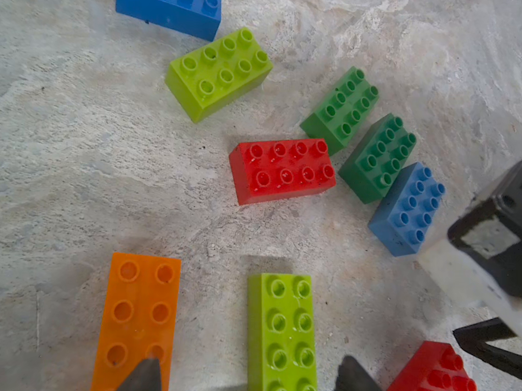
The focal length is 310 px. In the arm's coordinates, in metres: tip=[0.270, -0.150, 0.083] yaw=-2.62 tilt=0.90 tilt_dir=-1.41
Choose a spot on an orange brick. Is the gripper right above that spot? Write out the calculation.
Orange brick: pixel (138, 317)
Where the gripper would land: (191, 346)
Error right in the image: about -0.028 m
Error up in the image: about 0.013 m
Image right, in the arm's axes = (cos(yaw), sin(yaw)) = (cos(-2.62), sin(-2.62)) = (-0.867, -0.498)
Image up, in the arm's axes = (-sin(yaw), cos(yaw)) = (0.498, -0.867)
Move = error right * image right + error up * image up = -0.028 * (-0.867, -0.498) + 0.013 * (0.498, -0.867) = (0.031, 0.003) m
New position = tip + move = (0.270, -0.150) + (0.031, 0.003) = (0.301, -0.147) m
Length of the move = sqrt(0.031^2 + 0.003^2) = 0.031 m
Lined up (within 0.02 m)? 0.031 >= 0.02, so no
